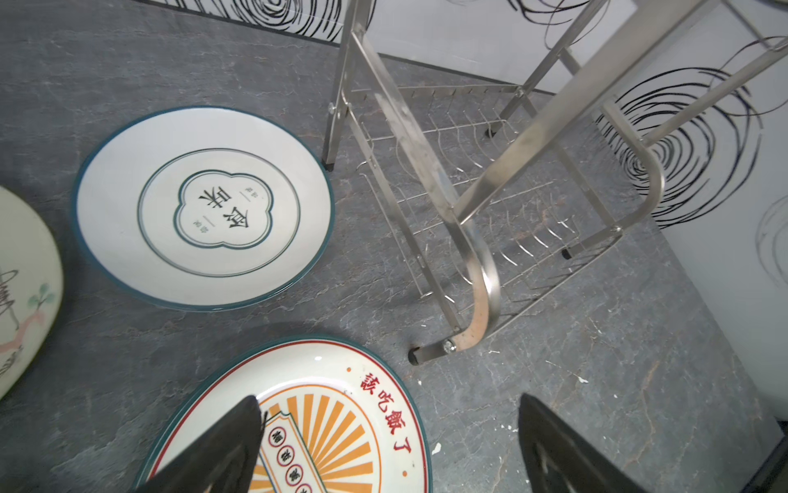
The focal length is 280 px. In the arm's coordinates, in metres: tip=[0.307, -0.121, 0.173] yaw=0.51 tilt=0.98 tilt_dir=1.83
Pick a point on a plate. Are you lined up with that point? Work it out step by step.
Plate: at (203, 199)
Where the gripper would land if it went straight down: (319, 405)
Error right in the picture ≈ -0.126 m
Error up in the picture ≈ 0.162 m
Picture right, in the arm's axes = (cos(yaw), sin(yaw)) = (cos(0.51), sin(0.51)) = (0.873, 0.488)
Picture up, in the arm's axes = (-sin(yaw), cos(yaw)) = (-0.488, 0.873)
Move = error right × picture right + error up × picture up = -0.126 × (0.873, 0.488) + 0.162 × (-0.488, 0.873) = (-0.189, 0.080) m
Target = tip + move = (0.307, -0.121) + (-0.189, 0.080) = (0.118, -0.041) m
Distance to move = √((-0.189)² + 0.080²) = 0.205 m
Lined up (within 0.02 m)? 0.205 ≥ 0.02, so no
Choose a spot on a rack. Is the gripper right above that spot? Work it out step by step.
Rack: at (491, 226)
Where the gripper would land if it went straight down: (319, 405)
Error right in the picture ≈ 0.220 m
Error up in the picture ≈ 0.209 m
Picture right, in the arm's axes = (cos(yaw), sin(yaw)) = (cos(0.51), sin(0.51)) = (0.873, 0.488)
Picture up, in the arm's axes = (-sin(yaw), cos(yaw)) = (-0.488, 0.873)
Move = error right × picture right + error up × picture up = 0.220 × (0.873, 0.488) + 0.209 × (-0.488, 0.873) = (0.090, 0.290) m
Target = tip + move = (0.307, -0.121) + (0.090, 0.290) = (0.397, 0.169) m
Distance to move = √(0.090² + 0.290²) = 0.304 m
Lined up (within 0.02 m)? 0.304 ≥ 0.02, so no
